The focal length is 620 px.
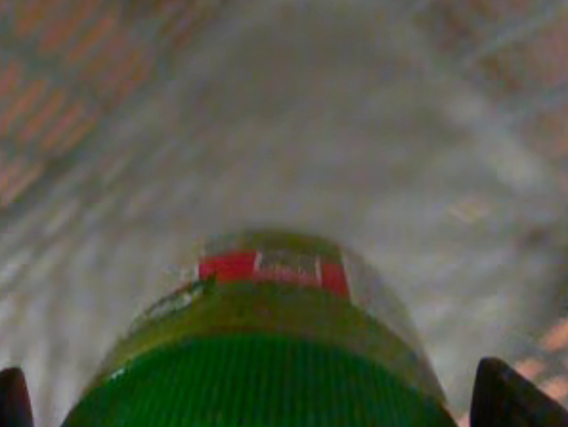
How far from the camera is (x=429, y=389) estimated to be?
90mm

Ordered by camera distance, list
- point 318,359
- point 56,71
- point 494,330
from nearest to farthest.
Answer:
point 318,359
point 56,71
point 494,330

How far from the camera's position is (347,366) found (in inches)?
3.14

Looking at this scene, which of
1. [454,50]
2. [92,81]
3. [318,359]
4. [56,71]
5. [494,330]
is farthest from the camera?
[494,330]

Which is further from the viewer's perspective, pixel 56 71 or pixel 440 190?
pixel 440 190

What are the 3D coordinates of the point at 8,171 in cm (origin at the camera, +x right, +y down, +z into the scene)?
(-11.6, -1.8, 25.5)

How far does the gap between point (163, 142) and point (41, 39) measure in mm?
123

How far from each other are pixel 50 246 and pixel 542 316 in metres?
0.249

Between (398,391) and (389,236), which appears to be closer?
(398,391)

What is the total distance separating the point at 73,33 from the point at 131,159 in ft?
0.367

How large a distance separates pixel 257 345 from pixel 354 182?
0.235 meters

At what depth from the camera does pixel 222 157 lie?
1.008 feet

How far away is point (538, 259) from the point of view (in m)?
0.318

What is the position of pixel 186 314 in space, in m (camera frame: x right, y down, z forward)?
(-0.014, 0.014, 0.087)

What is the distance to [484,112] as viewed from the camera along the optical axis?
1.022ft

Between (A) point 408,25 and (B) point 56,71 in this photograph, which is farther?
(A) point 408,25

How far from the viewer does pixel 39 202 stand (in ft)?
0.988

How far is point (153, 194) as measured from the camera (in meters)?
0.307

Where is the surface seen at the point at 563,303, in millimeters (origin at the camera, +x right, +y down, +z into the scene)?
(139, 44, 318)

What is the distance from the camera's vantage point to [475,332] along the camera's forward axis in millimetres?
316

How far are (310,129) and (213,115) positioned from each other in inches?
1.92

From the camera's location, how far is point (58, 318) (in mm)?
309

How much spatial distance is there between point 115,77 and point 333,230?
12.7cm
